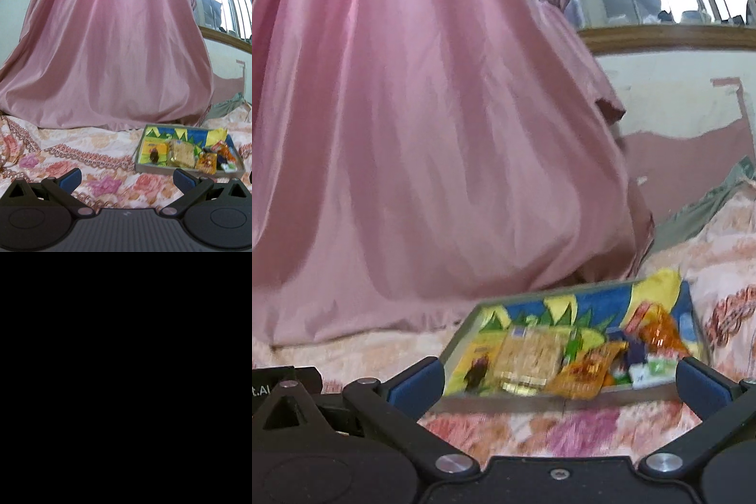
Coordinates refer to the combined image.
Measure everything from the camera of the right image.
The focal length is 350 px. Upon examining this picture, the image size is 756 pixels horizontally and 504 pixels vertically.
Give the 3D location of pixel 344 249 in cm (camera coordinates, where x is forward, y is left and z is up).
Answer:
(77.7, 37.3, 1.0)

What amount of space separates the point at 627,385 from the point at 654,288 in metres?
0.234

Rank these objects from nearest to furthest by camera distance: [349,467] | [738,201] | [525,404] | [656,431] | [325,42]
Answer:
[349,467] → [656,431] → [525,404] → [738,201] → [325,42]

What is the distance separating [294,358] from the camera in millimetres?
630

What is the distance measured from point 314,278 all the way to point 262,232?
0.172 meters

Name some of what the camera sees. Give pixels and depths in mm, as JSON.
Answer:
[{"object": "pale cracker pack", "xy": [529, 358], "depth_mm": 416}, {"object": "large pink curtain", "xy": [388, 158], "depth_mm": 724}, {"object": "orange packet", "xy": [587, 370], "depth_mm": 371}, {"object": "shallow tray", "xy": [541, 406], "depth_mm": 369}]

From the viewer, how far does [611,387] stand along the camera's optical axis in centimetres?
33.9

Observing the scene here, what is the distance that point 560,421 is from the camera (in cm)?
34.9

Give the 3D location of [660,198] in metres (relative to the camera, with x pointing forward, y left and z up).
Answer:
(0.818, -0.379, 0.138)

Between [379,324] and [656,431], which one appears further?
[379,324]

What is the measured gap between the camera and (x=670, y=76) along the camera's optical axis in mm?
759

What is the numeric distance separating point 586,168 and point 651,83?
0.352 m

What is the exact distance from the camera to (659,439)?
0.276 m

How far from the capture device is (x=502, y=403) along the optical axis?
0.386m

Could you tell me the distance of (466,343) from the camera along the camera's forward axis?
0.570 meters

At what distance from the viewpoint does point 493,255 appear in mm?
752

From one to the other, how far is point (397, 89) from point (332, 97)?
0.630 feet

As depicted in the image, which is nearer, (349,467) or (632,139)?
(349,467)
